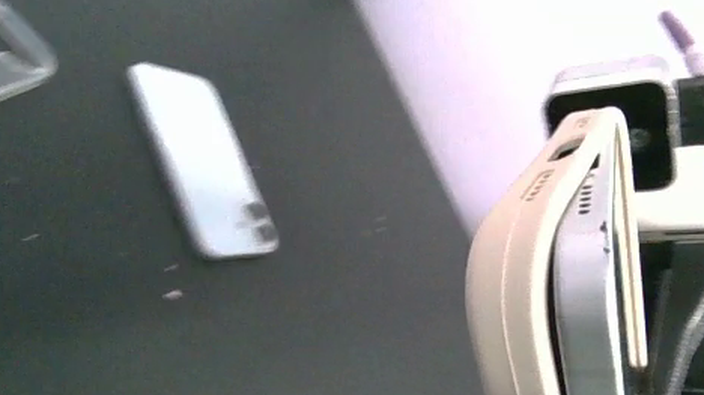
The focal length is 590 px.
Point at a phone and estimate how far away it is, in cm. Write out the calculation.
Location: (223, 208)
Endpoints: (161, 66), (243, 257)
Apparent span = sqrt((243 - 161)^2 + (257 - 66)^2) = 208 px
Real span ≈ 14.9 cm
Depth = focal length * real span / apparent span = 590 * 14.9 / 208 = 42.3 cm
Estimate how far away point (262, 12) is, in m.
0.582
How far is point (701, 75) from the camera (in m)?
0.196
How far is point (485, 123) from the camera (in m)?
0.850
